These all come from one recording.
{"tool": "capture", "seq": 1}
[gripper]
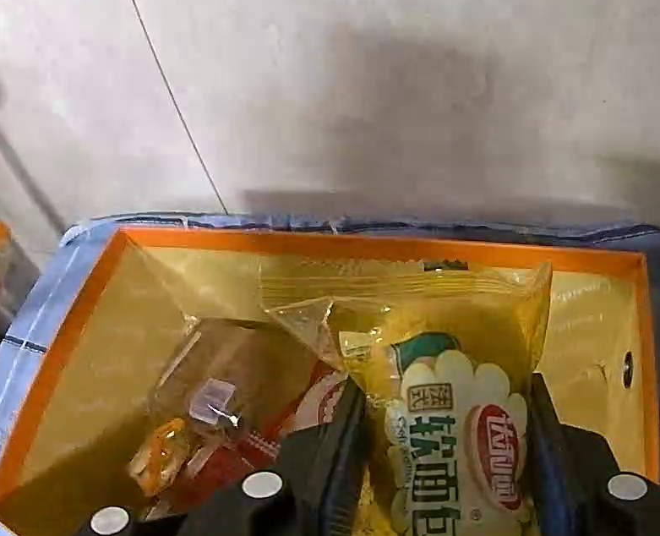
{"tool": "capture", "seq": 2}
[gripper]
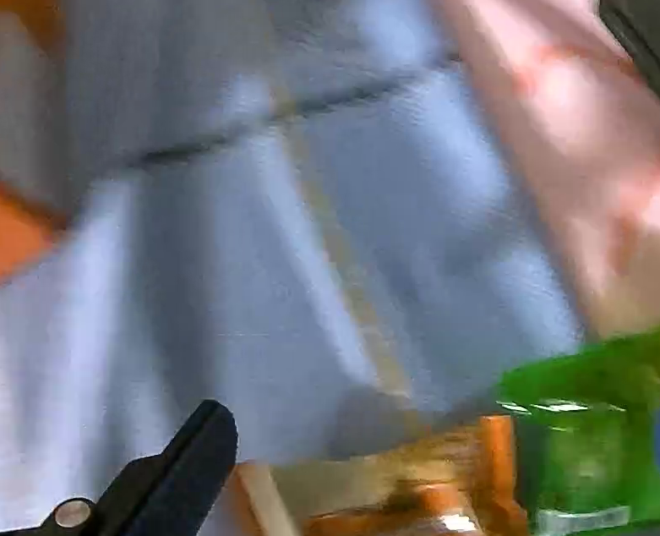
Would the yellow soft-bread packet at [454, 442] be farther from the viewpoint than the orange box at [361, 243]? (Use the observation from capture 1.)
no
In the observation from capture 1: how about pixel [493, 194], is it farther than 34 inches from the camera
no
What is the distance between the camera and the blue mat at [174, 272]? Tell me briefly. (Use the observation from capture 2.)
The z-distance from the camera to the blue mat at [174, 272] is 7.6 inches.
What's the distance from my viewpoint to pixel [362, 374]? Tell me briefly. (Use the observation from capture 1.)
Relative to the camera, pixel [362, 374] sits at a depth of 4.5 inches.
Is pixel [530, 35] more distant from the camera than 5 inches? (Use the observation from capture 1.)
yes
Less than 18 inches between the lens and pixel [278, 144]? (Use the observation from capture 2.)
yes
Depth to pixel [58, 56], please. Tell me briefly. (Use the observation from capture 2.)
Seen from the camera, pixel [58, 56] lies at a depth of 9.2 inches.
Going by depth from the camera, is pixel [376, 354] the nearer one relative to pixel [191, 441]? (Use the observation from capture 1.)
yes
